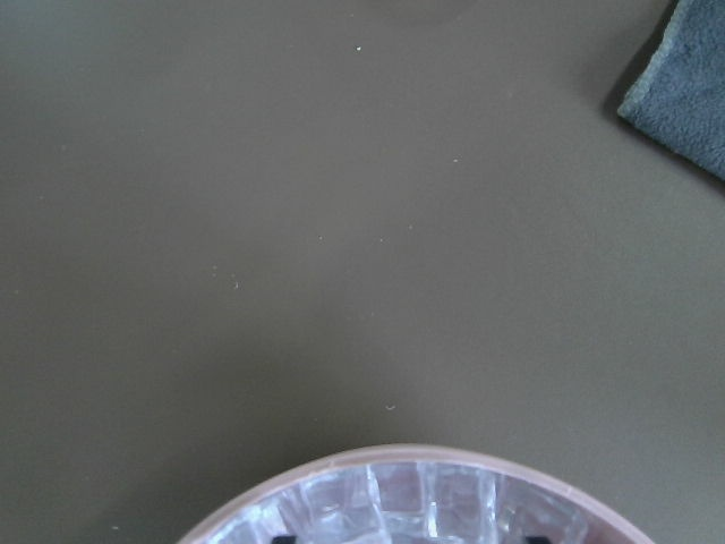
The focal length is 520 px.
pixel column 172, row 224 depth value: 26 centimeters
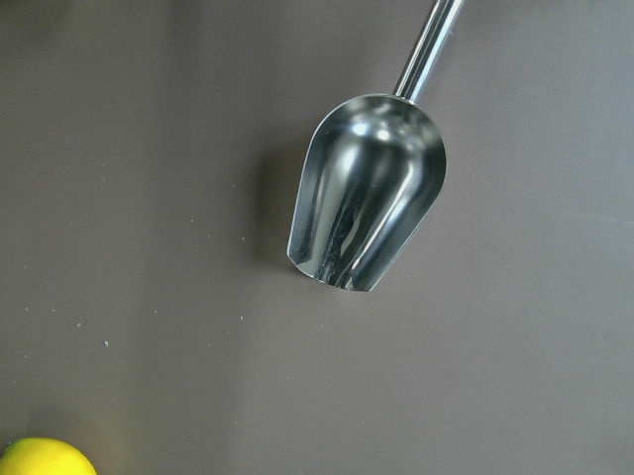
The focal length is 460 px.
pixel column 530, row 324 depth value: 36 centimeters
